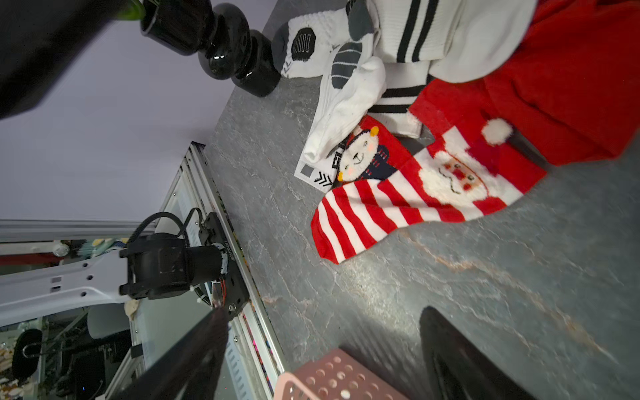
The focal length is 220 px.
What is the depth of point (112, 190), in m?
0.570
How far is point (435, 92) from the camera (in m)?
0.218
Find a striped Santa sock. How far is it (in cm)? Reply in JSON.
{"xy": [465, 177], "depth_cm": 20.0}
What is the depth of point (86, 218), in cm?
57.7
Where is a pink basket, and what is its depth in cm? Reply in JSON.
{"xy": [334, 378], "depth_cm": 22.0}
